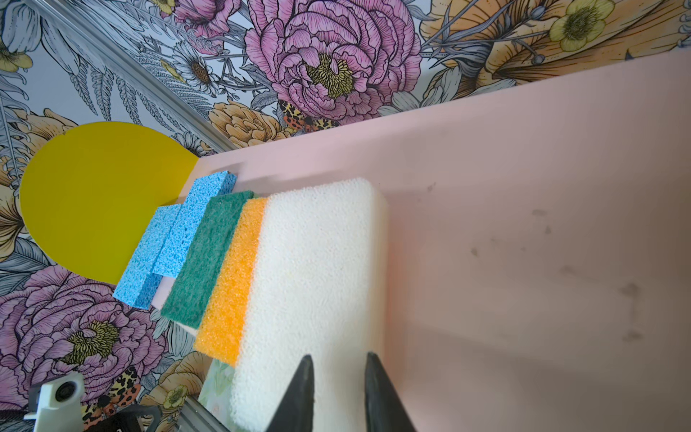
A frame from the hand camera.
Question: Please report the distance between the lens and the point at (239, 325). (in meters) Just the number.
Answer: 0.160

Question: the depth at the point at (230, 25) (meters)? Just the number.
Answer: 0.460

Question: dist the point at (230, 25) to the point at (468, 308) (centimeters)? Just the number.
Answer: 59.2

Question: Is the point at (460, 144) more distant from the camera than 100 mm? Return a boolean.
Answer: true

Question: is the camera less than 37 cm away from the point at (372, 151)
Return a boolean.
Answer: true

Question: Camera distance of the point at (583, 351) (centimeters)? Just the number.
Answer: 8.8

